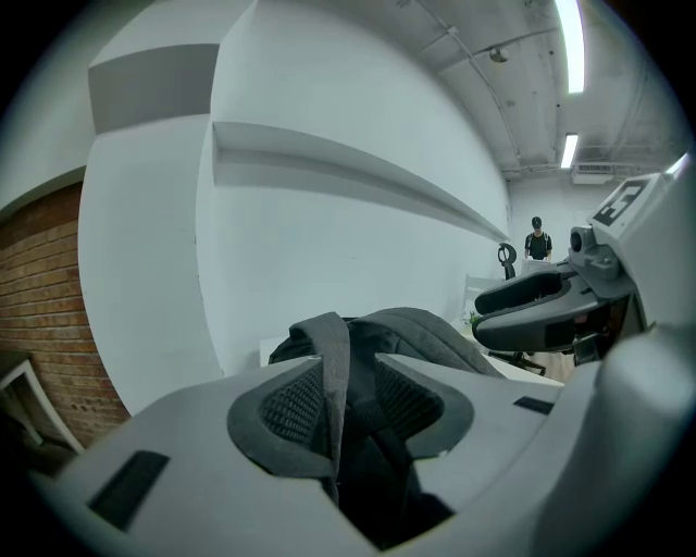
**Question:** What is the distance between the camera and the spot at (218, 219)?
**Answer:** It's 47.1 centimeters away.

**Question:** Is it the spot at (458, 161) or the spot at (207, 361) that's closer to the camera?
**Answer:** Pretty sure it's the spot at (207, 361).

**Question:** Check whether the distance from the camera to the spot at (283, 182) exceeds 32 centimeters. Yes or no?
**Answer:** Yes

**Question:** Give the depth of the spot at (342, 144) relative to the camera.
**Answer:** Roughly 50.8 centimeters from the viewpoint.

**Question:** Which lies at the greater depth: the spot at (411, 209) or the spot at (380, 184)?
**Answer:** I think the spot at (411, 209).

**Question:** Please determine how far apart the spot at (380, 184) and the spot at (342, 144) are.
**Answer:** The distance is about 36.7 centimeters.

